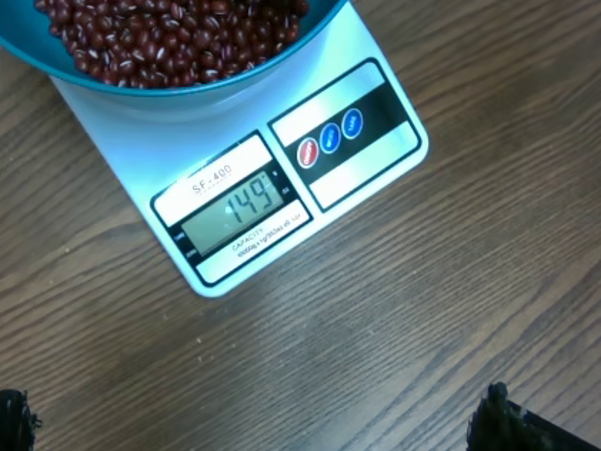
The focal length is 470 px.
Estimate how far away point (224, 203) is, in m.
0.24
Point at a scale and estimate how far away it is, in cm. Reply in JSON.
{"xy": [243, 169], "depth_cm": 24.3}
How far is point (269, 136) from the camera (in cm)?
24.3
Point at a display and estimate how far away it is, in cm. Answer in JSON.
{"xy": [251, 200], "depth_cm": 24.7}
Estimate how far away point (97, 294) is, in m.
0.26
